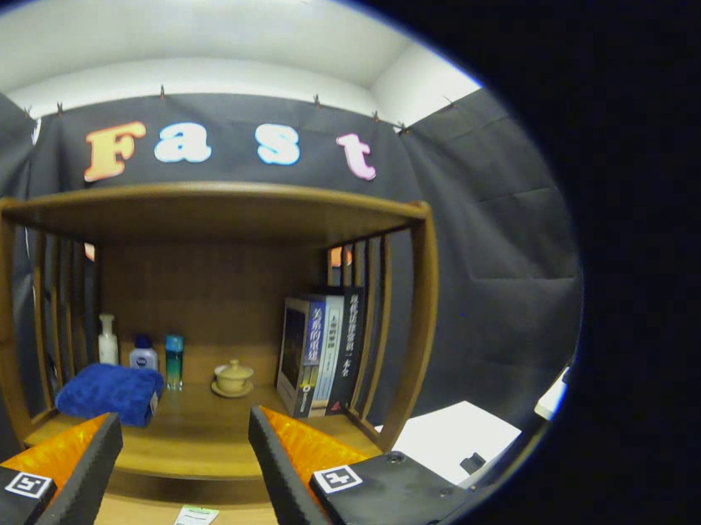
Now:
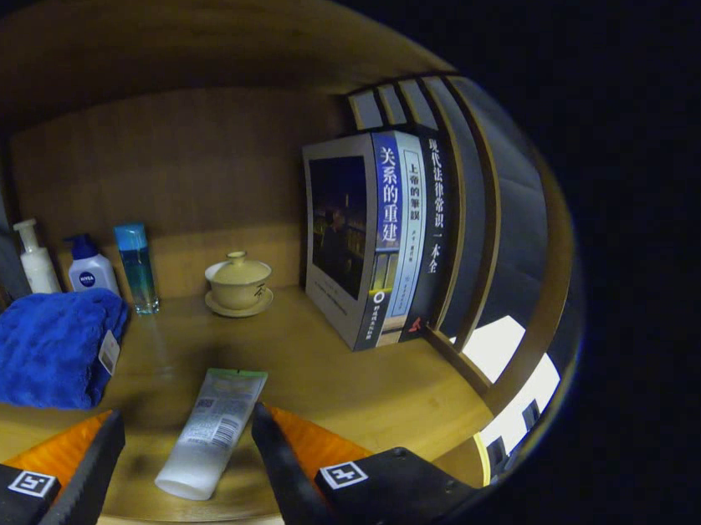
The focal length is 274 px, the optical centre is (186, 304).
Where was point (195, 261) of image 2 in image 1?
[210, 362]
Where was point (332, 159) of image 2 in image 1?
[294, 310]
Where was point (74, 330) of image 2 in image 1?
[138, 387]
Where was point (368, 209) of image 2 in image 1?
[303, 343]
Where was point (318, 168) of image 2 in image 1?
[289, 313]
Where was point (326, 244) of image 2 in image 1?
[287, 360]
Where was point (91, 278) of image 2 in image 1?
[144, 362]
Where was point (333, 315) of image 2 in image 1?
[286, 400]
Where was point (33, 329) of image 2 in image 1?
[110, 382]
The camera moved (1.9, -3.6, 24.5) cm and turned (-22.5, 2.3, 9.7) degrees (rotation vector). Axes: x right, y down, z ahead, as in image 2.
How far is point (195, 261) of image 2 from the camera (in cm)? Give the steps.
In image 1: (210, 362)
Lens distortion: too large to triangulate
Estimated depth: about 40.4 cm
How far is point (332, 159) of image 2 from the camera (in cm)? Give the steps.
In image 1: (294, 310)
Lens distortion: too large to triangulate
Estimated depth: about 22.2 cm
